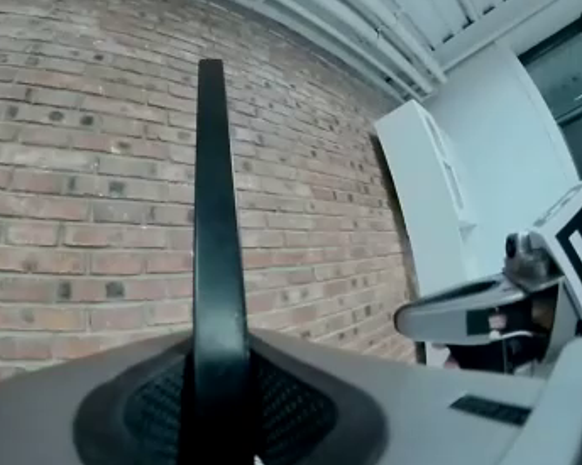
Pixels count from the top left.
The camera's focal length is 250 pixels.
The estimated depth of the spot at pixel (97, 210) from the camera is 44.5 centimeters.
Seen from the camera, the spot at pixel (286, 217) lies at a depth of 85.1 centimeters.
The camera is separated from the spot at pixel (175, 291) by 54.1 centimeters.
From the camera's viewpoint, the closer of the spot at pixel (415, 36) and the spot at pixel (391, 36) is the spot at pixel (391, 36).
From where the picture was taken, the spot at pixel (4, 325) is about 27.4 centimeters away.
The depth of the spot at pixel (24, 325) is 30.3 centimeters.
